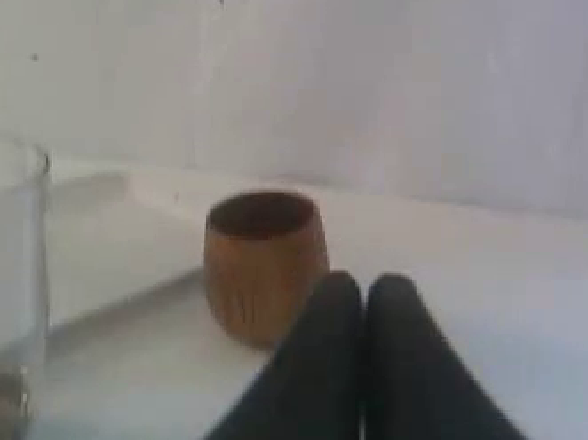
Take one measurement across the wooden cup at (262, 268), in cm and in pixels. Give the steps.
Physical size ≈ 7.4 cm
Edges: (205, 268), (327, 268)
Size in the image = 327 - 205 = 122 px
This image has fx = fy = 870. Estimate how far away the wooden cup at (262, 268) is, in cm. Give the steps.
Distance from the camera = focal length · physical size / size in the image = 870 · 7.4 / 122 = 52.8 cm
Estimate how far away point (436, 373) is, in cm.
8.9
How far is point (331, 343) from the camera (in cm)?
9.5
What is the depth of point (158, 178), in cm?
76.8
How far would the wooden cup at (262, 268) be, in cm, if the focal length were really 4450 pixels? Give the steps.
Distance from the camera = focal length · physical size / size in the image = 4450 · 7.4 / 122 = 269.9 cm
